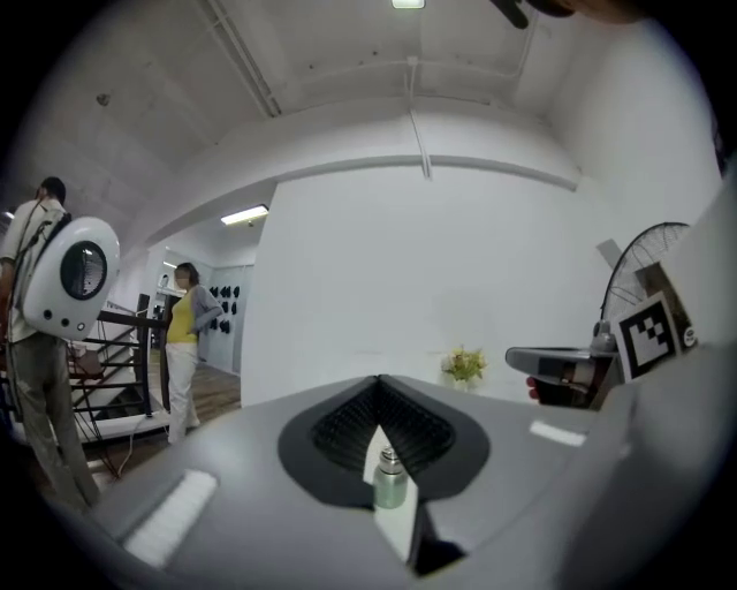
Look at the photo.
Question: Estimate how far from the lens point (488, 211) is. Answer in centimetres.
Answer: 76.5 centimetres.

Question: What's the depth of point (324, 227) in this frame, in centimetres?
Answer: 87.7 centimetres, roughly.

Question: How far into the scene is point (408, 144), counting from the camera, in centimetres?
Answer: Estimated at 88.7 centimetres.

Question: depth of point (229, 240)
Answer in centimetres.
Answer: About 328.0 centimetres.

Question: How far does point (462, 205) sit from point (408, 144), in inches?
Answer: That's roughly 21.6 inches.

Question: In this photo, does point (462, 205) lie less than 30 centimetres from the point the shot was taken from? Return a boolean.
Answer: False

